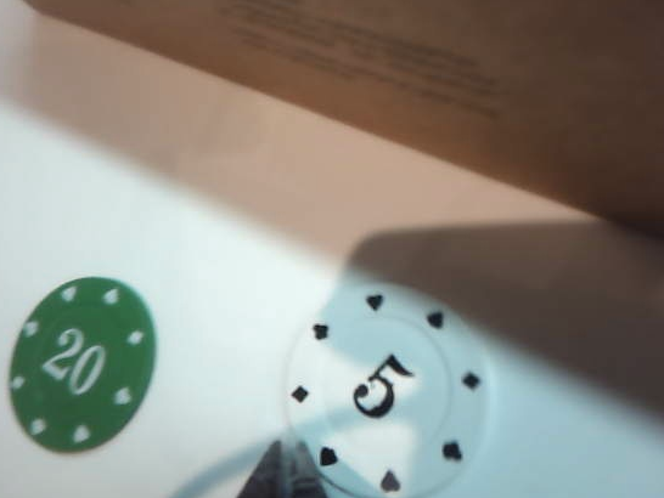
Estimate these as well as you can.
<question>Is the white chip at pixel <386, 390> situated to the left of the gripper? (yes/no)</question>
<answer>no</answer>
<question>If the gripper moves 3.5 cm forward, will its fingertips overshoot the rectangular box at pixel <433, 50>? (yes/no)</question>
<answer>yes</answer>
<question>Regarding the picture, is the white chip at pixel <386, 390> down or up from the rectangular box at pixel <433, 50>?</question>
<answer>down</answer>
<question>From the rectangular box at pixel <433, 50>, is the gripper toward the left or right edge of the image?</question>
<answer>left</answer>
